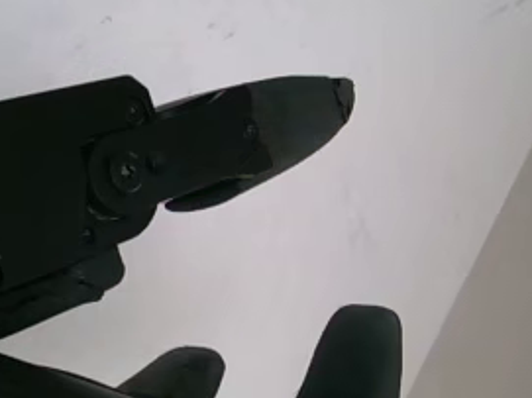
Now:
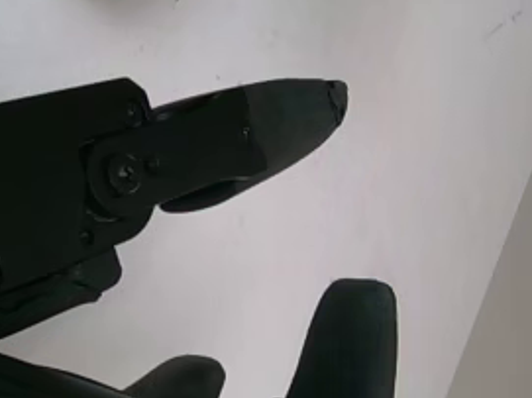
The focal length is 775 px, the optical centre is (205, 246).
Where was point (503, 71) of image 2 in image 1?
[504, 53]
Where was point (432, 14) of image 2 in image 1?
out of view
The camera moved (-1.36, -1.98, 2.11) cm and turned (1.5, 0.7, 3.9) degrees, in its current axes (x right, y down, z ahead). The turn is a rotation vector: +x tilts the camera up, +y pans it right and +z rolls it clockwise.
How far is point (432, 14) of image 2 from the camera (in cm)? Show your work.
Match in image 1: out of view, so can't triangulate
Depth ≈ 52.2 cm
